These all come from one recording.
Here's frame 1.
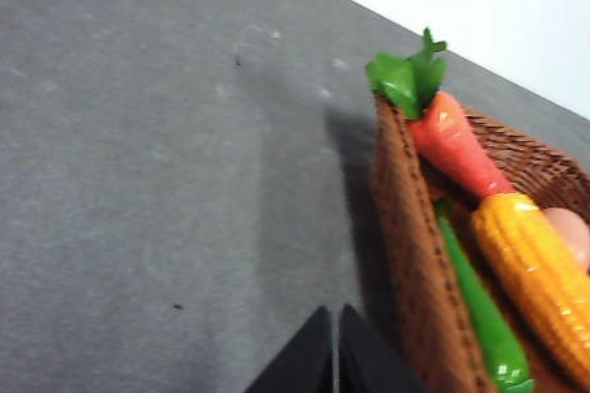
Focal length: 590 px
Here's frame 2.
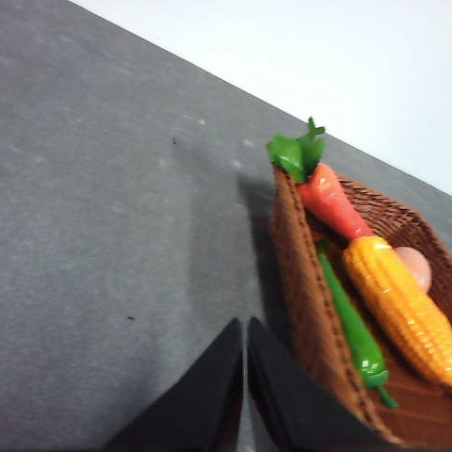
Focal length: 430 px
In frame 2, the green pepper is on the right.
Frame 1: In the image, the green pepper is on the right.
